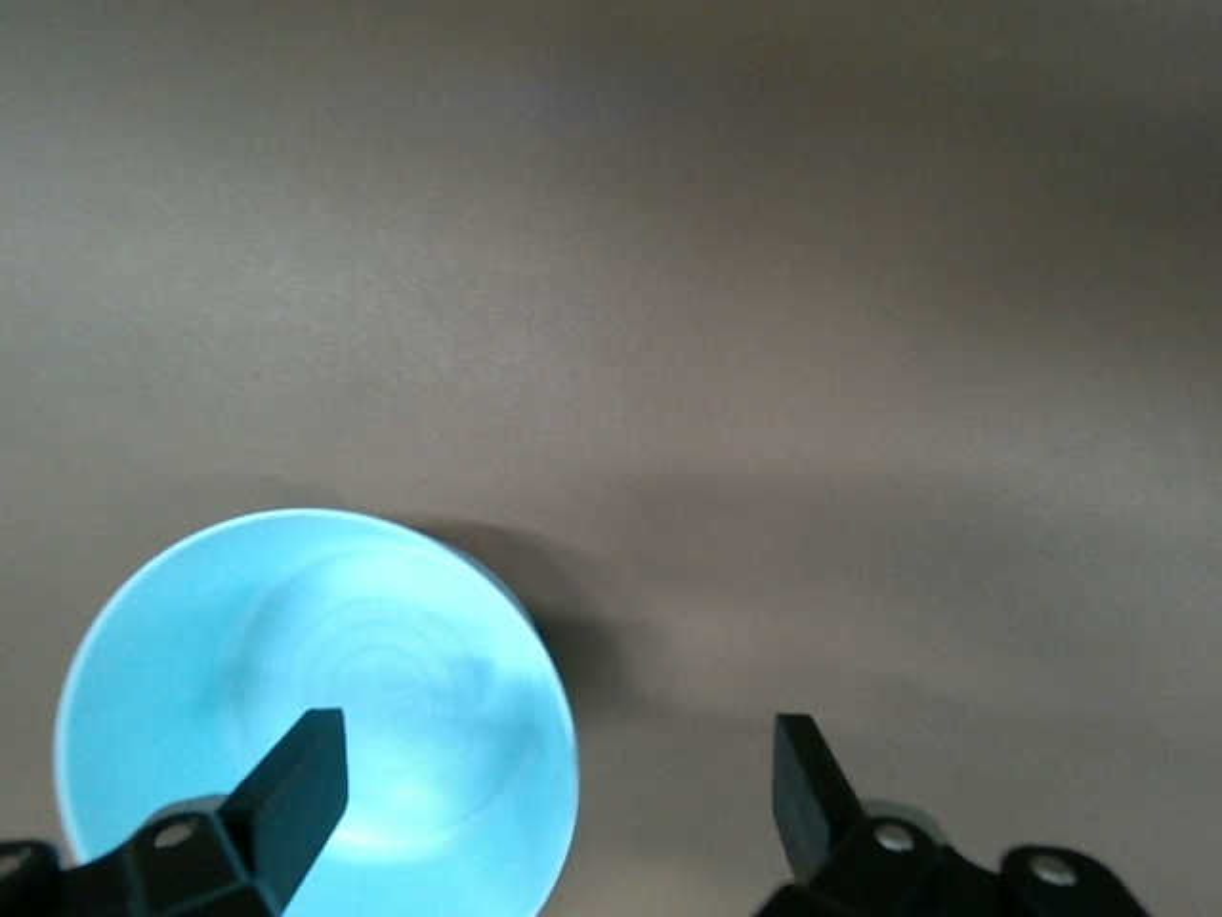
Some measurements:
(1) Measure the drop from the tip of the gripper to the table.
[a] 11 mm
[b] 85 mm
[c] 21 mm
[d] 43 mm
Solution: d
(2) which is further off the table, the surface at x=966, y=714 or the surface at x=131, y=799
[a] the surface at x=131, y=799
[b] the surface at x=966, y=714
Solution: a
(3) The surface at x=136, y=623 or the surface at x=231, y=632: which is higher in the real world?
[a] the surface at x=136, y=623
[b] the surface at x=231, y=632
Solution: a
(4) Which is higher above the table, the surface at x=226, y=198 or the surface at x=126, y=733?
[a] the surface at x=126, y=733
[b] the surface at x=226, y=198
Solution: a
